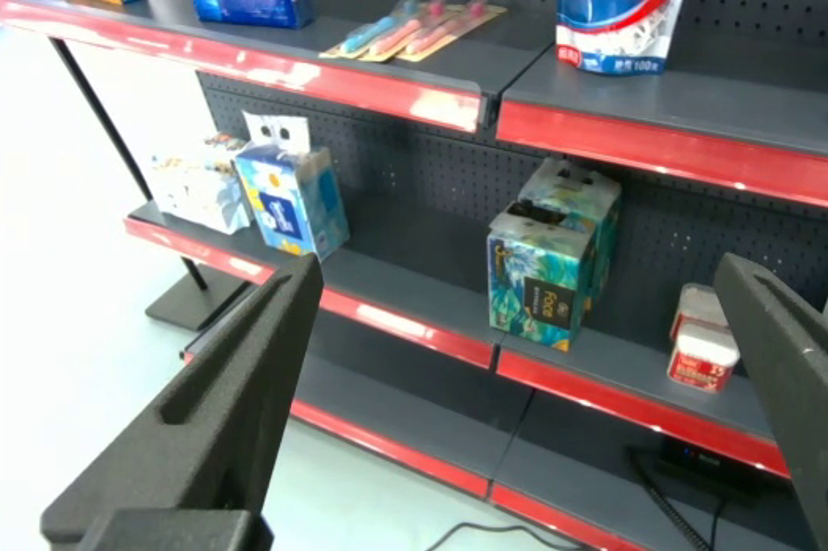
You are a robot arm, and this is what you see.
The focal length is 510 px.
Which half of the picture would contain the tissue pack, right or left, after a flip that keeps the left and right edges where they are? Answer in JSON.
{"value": "right"}

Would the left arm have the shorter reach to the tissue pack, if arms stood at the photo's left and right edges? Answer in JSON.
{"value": "no"}

